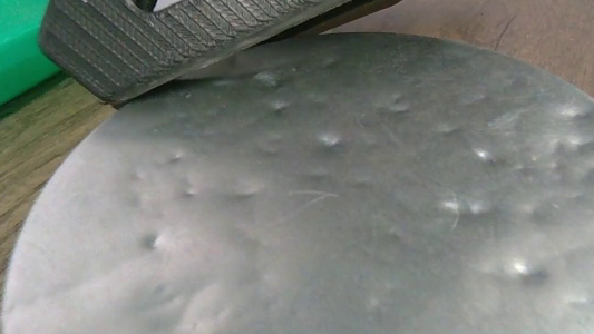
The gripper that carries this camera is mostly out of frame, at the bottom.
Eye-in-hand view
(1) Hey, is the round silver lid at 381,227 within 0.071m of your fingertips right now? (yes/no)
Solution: yes
